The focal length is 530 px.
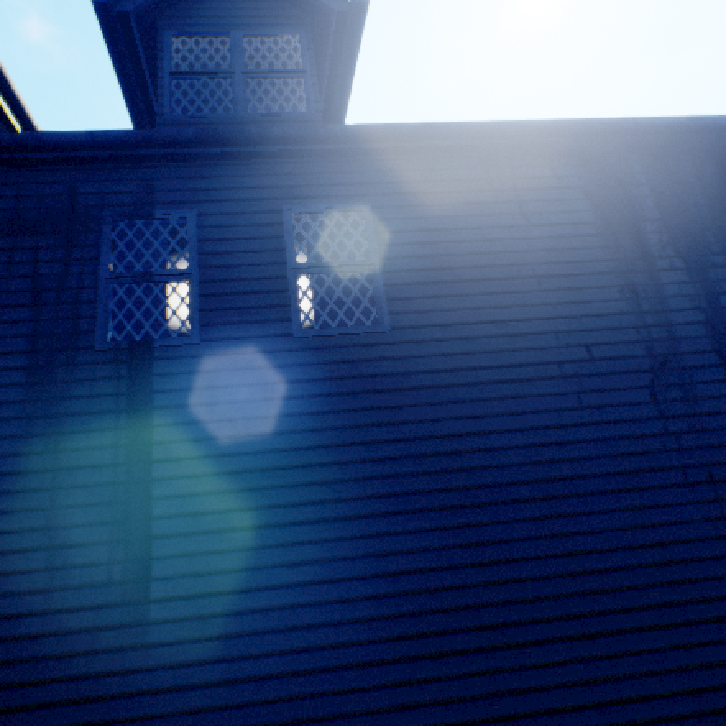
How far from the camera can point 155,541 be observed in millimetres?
4737

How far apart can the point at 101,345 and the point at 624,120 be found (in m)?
6.58

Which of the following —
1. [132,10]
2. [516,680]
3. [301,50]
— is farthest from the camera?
[301,50]

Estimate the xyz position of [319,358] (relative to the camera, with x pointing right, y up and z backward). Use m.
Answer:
(-0.48, 0.06, -5.46)

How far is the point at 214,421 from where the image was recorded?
5.10 meters

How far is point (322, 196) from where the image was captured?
5988 mm

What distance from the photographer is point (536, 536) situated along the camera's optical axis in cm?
540

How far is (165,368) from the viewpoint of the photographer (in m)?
5.14

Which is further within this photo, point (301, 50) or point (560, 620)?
point (301, 50)

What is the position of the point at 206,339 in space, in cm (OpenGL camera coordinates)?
(-164, 26, -529)

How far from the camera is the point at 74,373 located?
4.96 m

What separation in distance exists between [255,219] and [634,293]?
442 cm

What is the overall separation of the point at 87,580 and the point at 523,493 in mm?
4083

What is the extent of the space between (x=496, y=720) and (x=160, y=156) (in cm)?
638

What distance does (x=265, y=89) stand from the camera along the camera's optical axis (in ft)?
27.9

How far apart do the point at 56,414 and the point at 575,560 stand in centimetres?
510

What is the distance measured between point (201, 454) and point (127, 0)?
569 cm

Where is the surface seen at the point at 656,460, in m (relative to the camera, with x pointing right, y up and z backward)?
(2.91, -0.94, -5.83)

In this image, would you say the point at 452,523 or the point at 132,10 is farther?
the point at 132,10

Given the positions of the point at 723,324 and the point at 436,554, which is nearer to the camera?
the point at 436,554

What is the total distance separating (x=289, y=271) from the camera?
18.4 ft

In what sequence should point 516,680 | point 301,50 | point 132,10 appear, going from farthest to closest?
point 301,50 > point 132,10 > point 516,680

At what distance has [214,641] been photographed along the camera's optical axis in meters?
4.64
